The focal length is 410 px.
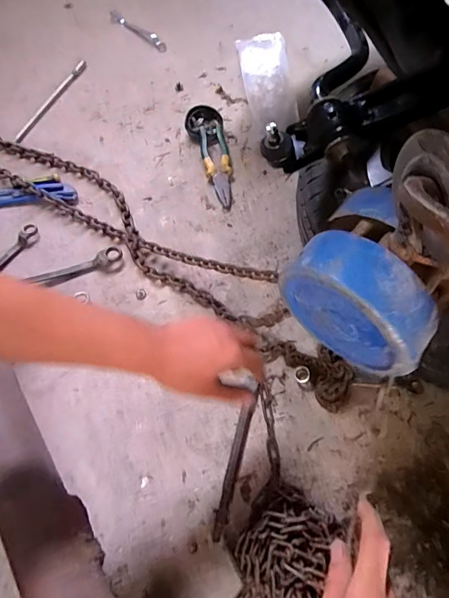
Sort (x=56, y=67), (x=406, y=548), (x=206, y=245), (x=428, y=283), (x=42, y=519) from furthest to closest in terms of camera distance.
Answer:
(x=56, y=67), (x=206, y=245), (x=406, y=548), (x=42, y=519), (x=428, y=283)

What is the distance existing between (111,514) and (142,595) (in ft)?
0.304

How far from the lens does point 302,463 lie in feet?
1.964

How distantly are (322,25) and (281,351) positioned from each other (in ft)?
2.978

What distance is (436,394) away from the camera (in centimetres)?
61.6

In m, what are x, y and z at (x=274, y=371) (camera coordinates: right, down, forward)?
(0.079, 0.103, 0.648)

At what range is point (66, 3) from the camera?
1119 millimetres

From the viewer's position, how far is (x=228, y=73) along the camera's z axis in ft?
3.057

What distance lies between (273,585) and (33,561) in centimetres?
27.1

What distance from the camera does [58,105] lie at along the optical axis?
2.965 ft

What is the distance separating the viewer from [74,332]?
0.373 m

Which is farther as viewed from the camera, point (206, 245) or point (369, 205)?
point (206, 245)

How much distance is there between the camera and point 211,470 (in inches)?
23.76

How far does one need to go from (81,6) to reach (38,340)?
117.0 cm

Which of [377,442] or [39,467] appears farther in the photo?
[377,442]

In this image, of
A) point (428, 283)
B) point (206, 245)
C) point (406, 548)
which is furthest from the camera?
point (206, 245)

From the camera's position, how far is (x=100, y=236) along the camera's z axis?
762 mm

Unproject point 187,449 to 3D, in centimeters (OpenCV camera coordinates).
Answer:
(-4.7, 19.9, 61.8)

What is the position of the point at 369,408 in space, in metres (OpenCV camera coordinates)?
(0.213, 0.152, 0.613)

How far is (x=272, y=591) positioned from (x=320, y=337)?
1.039ft

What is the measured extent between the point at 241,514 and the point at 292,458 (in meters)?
0.093

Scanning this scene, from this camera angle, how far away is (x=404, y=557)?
21.72 inches

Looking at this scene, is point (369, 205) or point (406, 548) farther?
point (406, 548)
